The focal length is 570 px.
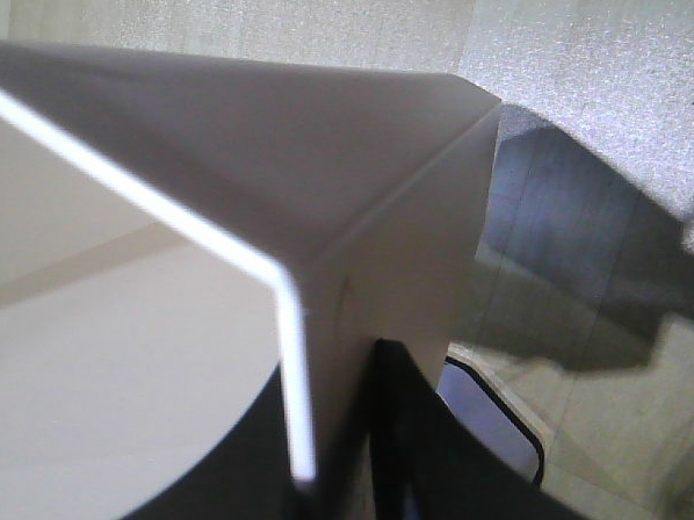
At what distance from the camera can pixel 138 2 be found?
104.5cm

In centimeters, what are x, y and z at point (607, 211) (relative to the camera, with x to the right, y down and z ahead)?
(27.4, -5.1, 61.1)

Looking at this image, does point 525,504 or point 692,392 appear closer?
point 525,504

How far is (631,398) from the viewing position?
2.182ft

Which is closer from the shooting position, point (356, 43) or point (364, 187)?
point (364, 187)

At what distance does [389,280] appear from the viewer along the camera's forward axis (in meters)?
0.10

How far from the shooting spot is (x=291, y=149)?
0.273ft

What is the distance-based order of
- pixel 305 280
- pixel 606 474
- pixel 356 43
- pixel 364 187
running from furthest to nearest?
pixel 356 43 → pixel 606 474 → pixel 364 187 → pixel 305 280

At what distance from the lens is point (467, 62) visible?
0.75 metres

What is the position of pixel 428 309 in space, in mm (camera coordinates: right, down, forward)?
(22, 13, 157)

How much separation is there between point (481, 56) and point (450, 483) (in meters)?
0.74

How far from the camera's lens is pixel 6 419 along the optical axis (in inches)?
10.32

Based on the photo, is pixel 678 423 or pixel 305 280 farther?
pixel 678 423

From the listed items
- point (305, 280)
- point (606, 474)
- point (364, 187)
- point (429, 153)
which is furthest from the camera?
point (606, 474)

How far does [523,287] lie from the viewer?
62.7 cm

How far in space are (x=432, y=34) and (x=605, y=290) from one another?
40.1 cm

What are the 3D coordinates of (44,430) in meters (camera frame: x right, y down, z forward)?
(-0.136, 0.077, 0.263)

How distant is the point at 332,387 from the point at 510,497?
27 millimetres

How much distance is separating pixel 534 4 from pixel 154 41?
0.67 m

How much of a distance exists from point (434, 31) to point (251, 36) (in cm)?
32.2

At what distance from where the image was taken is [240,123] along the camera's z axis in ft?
0.27

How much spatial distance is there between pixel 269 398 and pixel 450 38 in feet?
2.47

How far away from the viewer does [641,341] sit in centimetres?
68.2
